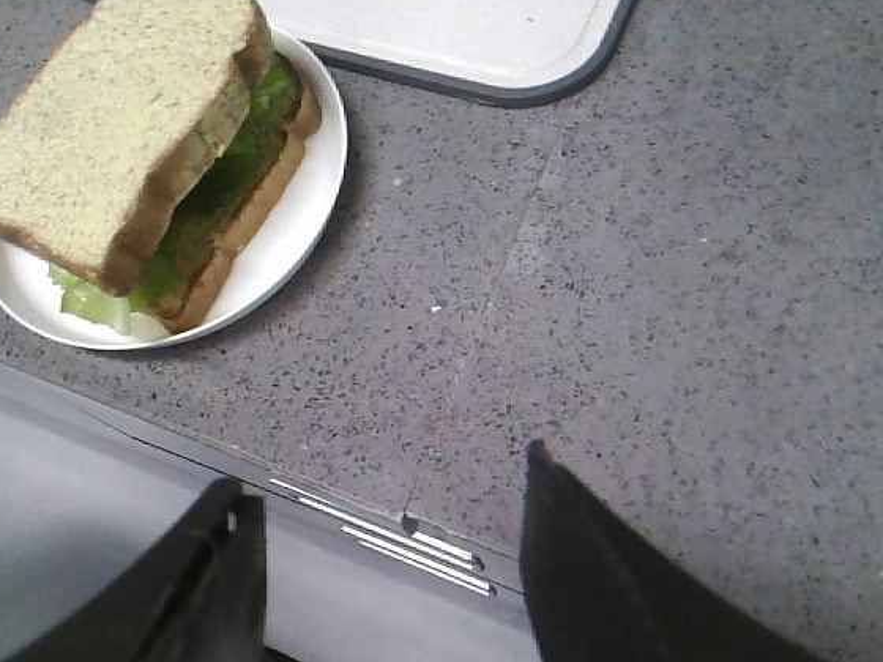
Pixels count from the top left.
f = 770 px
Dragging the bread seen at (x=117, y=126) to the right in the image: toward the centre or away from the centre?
toward the centre
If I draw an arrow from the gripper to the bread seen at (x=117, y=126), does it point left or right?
left
